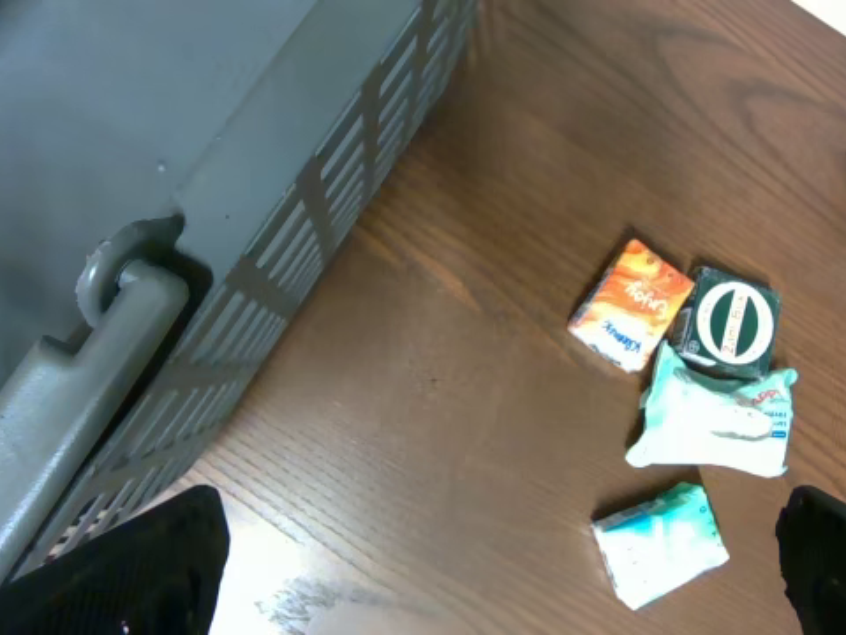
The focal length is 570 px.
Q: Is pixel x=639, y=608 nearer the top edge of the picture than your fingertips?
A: no
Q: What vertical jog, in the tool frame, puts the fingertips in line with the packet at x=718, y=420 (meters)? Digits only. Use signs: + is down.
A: +0.147
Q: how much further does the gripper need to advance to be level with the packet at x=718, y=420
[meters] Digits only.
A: 0.229
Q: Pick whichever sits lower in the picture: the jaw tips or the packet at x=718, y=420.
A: the jaw tips
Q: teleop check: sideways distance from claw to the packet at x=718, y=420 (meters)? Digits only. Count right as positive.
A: +0.141
